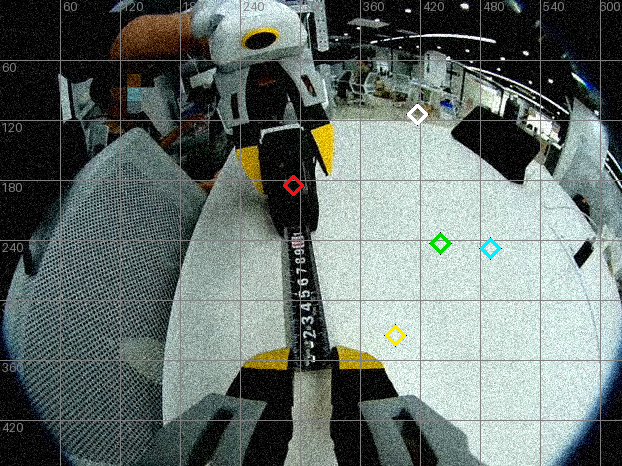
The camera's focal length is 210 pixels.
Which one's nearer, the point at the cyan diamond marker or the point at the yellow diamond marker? The point at the yellow diamond marker, by the look of it.
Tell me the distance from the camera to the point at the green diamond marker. The camera is 7.0 in from the point at the green diamond marker.
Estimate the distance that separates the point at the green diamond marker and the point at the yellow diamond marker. Looks like 4.2 in.
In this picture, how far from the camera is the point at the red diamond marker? 6.7 in from the camera.
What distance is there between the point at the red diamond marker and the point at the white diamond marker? Looks like 154.3 in.
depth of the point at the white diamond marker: Looks like 108.2 in.
